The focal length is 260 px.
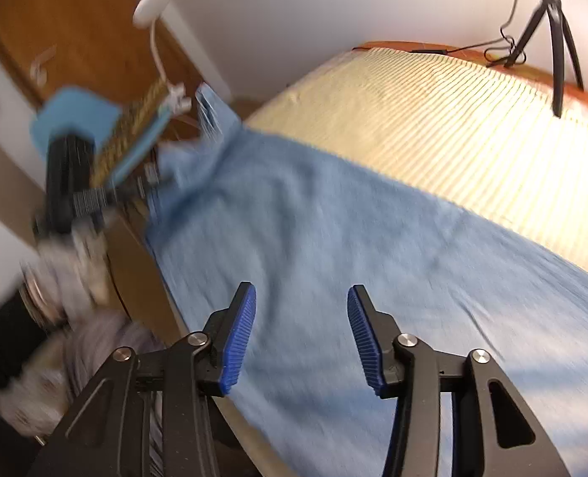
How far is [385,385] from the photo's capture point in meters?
0.063

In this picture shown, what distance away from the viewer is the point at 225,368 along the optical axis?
7.0 cm

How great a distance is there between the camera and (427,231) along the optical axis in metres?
0.191

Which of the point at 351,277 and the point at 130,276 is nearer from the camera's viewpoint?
the point at 351,277

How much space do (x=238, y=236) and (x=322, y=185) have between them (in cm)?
10.4

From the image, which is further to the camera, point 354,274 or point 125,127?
point 125,127

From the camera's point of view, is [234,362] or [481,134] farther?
[481,134]

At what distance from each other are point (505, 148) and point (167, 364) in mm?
329

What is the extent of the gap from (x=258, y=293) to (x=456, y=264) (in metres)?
0.165

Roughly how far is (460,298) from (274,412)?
15.6 cm

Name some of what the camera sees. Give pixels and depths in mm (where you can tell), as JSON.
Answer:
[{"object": "black tripod", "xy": [554, 40]}, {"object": "blue pants", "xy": [339, 254], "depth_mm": 214}, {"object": "wooden door", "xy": [71, 31]}, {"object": "bed", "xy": [486, 136], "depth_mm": 223}]

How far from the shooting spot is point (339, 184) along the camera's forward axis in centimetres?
26.1

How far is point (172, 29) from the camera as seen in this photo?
43.86 inches

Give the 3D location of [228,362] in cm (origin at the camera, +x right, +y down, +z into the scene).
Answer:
(-2.1, 3.9, 7.4)

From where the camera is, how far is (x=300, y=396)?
0.542ft

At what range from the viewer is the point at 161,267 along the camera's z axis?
1.014 ft

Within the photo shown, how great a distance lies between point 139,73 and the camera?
1.097m

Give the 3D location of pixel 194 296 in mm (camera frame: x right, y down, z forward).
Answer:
(-104, 61, 256)
